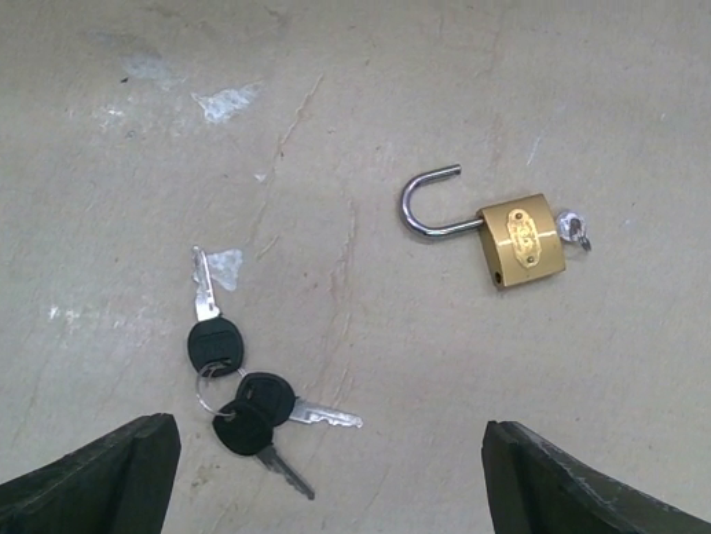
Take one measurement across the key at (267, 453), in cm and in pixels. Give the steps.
Physical size ≈ 5.5 cm
Endpoints: (222, 408), (313, 499)
Apparent size = sqrt((313 - 222)^2 + (499 - 408)^2) = 129 px
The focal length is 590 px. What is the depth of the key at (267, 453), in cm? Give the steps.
Distance from the camera = focal length * physical size / apparent size = 590 * 5.5 / 129 = 25.2 cm
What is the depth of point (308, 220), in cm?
25.6
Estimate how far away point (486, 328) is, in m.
0.268
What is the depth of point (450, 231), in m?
0.261
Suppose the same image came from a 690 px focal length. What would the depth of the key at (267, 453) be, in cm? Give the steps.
Distance from the camera = focal length * physical size / apparent size = 690 * 5.5 / 129 = 29.4 cm
